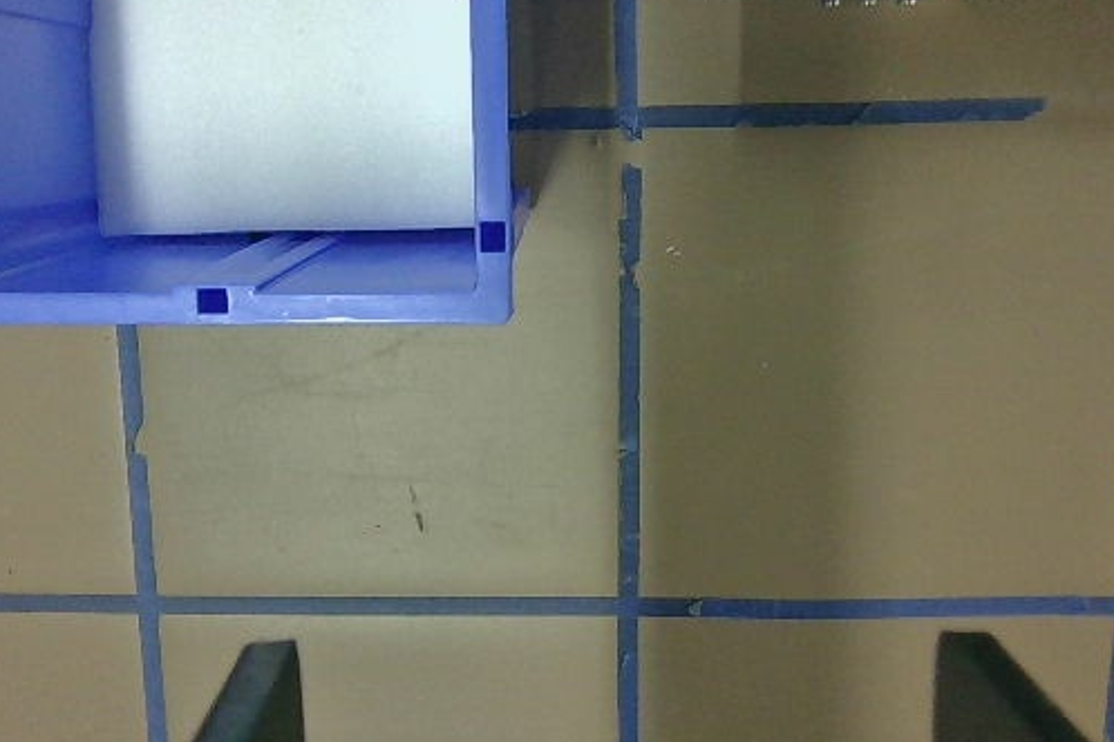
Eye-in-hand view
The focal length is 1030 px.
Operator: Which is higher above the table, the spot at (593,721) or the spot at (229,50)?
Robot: the spot at (229,50)
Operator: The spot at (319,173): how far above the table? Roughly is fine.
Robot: roughly 36 millimeters
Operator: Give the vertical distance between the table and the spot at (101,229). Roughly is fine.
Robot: roughly 40 millimeters
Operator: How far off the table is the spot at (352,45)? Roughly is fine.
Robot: roughly 34 millimeters
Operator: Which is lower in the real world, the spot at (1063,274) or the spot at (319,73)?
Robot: the spot at (1063,274)
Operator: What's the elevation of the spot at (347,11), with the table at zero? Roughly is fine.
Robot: roughly 34 millimeters
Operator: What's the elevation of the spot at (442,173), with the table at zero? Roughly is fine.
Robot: roughly 35 millimeters
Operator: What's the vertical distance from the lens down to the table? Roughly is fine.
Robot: roughly 475 millimeters
